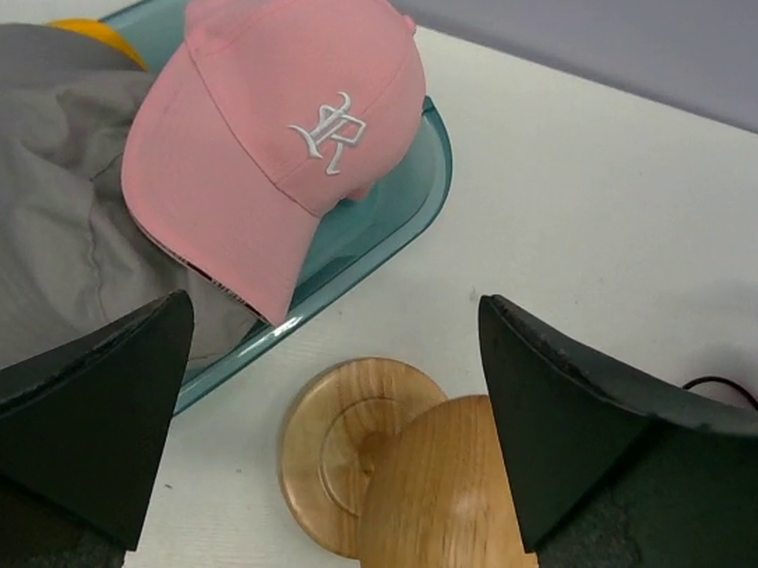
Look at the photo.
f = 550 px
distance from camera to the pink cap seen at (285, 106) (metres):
0.320
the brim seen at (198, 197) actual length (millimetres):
142
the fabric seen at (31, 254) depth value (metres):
0.264
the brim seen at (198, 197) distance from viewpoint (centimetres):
29.9
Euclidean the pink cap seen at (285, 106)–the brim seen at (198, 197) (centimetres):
7.3
